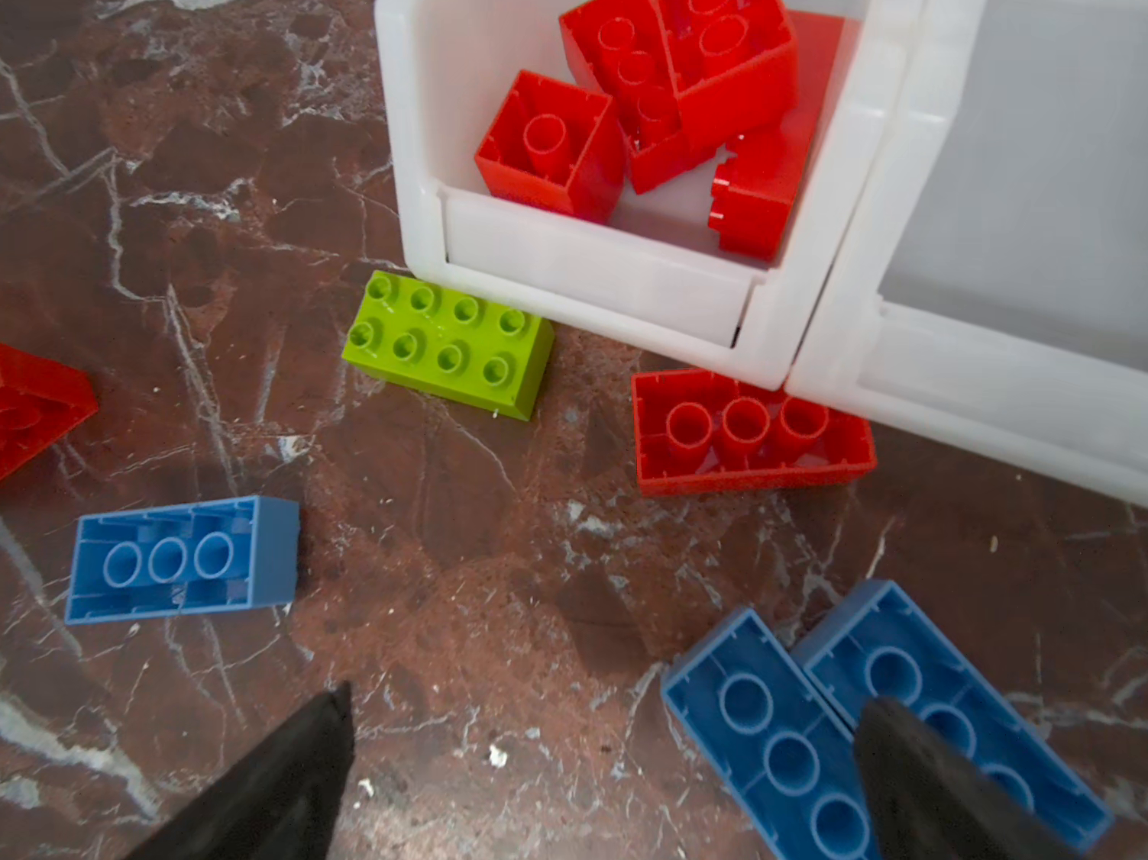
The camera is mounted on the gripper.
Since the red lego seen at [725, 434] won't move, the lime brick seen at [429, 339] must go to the right in the image to meet it.
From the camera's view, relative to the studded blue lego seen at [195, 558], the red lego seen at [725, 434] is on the right.
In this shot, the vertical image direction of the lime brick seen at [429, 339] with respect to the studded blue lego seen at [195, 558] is up.
